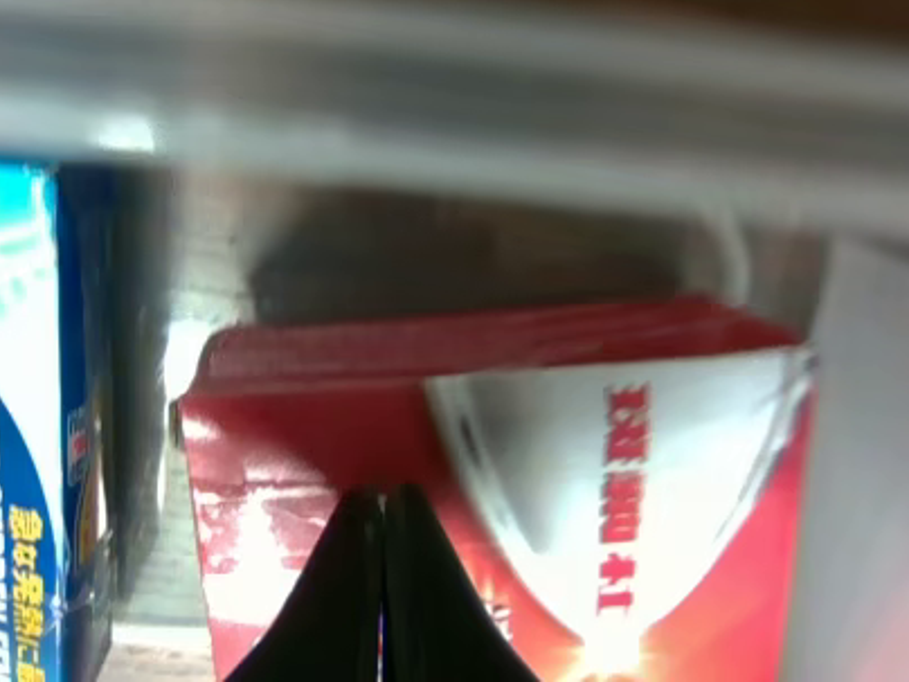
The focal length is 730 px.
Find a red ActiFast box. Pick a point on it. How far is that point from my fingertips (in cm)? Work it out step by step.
Where the fingertips would meet: at (379, 542), depth ≈ 9.5 cm
Red ActiFast box: at (595, 424), depth ≈ 9.9 cm
Forward = object depth - fingertip depth = 9.9 - 9.5 = 0.4 cm
Right of the fingertips ≈ 2.9 cm
Down from the fingertips ≈ -1.4 cm
Straight-line distance = sqrt(forward^2 + right^2 + down^2) = sqrt(0.4^2 + 2.9^2 + (-1.4)^2) = 3.2 cm
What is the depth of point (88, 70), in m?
0.12
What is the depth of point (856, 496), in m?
0.15
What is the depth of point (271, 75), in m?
0.12
